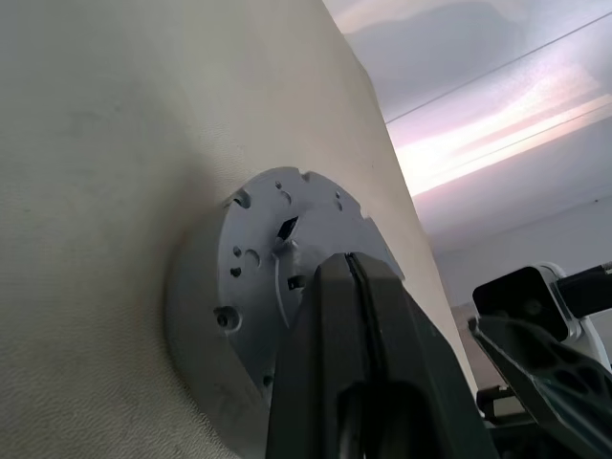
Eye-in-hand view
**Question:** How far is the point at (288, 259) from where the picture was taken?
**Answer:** Approximately 11.0 cm.

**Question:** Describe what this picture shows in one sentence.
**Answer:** A round grey part with several holes in its face sits on a pale, textured surface, with black gripper fingers in front of it and a bright light overhead.

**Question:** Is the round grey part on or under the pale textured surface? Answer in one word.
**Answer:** On

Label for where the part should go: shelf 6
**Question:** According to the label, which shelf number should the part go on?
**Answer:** Shelf 6

